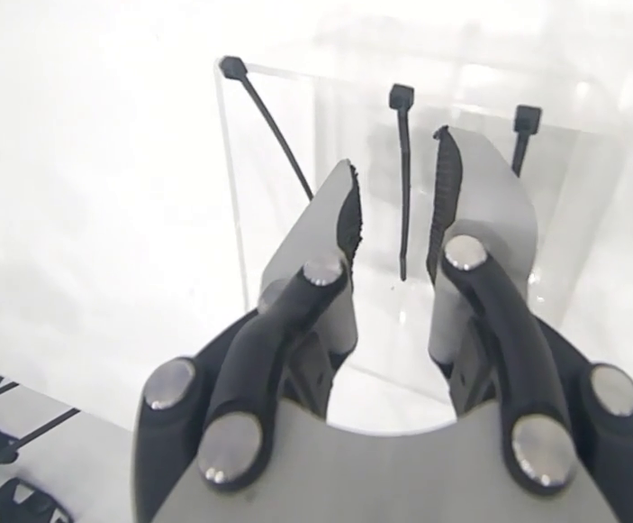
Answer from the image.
Query: The spot at pixel [237, 89] or the spot at pixel [487, 54]: which one is farther away from the camera? Answer in a sentence.
Result: That's the spot at pixel [237, 89].
Query: Guess how far the spot at pixel [21, 330] is from the lens. Tell me briefly.
Result: Depth: 38.3 centimeters.
Query: From where the camera sits, does the spot at pixel [354, 426] lie nearer than the spot at pixel [564, 124]? Write 1 for yes and 0 for no.
Result: 0
Query: What is the distance between the spot at pixel [21, 330] and the spot at pixel [237, 89], measured point to point? Answer in a sentence.
Result: My estimate is 32.2 centimeters.
Query: ok so the spot at pixel [22, 14] and the spot at pixel [426, 220], which one is further away from the camera in this shot
Answer in a sentence.
Result: It's the spot at pixel [22, 14].
Query: Find the distance between the spot at pixel [354, 426] and the spot at pixel [564, 124]. Answer in a sentence.
Result: That's roughly 19.6 centimeters.
Query: For the log: distance between the spot at pixel [426, 220] and the spot at pixel [22, 14]? Tell me briefly.
Result: About 18.9 centimeters, straight-line.
